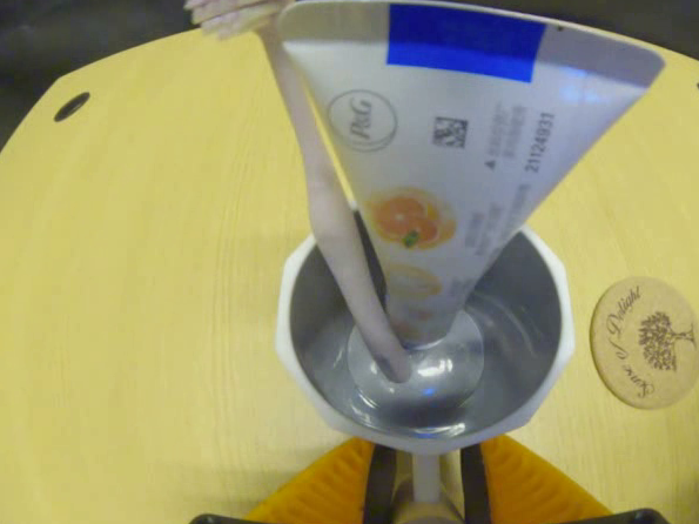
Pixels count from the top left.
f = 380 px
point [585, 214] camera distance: 0.242 m
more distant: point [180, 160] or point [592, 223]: Point [180, 160]
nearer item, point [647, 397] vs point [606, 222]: Point [647, 397]
